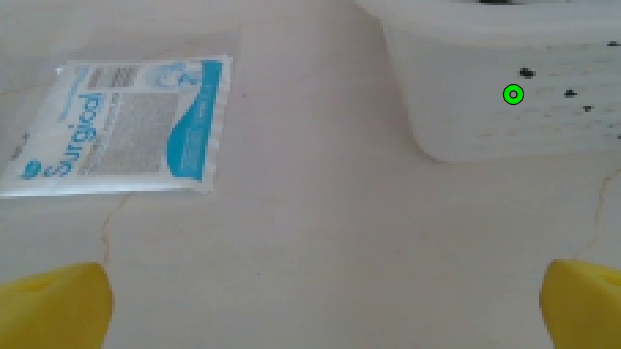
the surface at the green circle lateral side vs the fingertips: right
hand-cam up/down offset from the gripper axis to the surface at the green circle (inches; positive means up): 0.8
